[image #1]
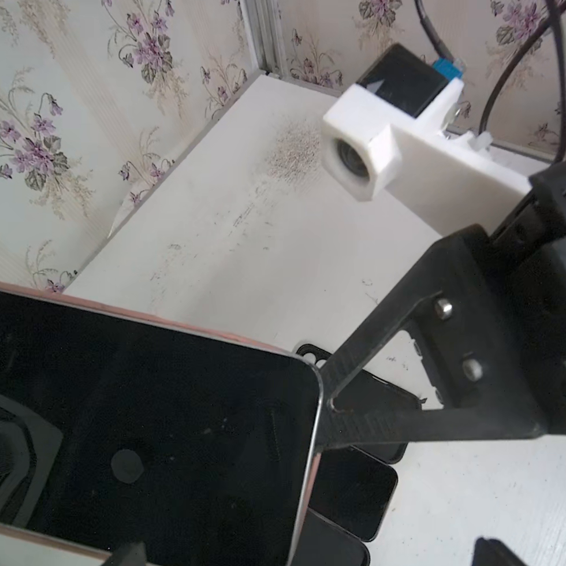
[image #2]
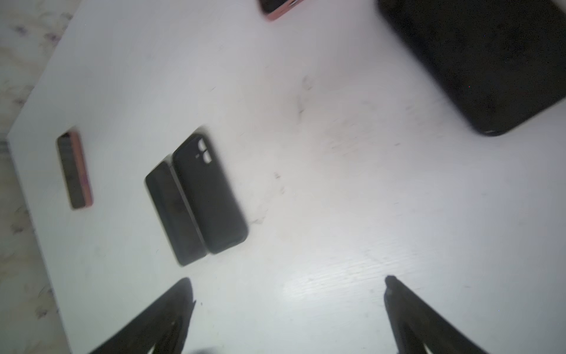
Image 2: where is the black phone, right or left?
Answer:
left
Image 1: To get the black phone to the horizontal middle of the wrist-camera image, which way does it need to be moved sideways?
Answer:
right
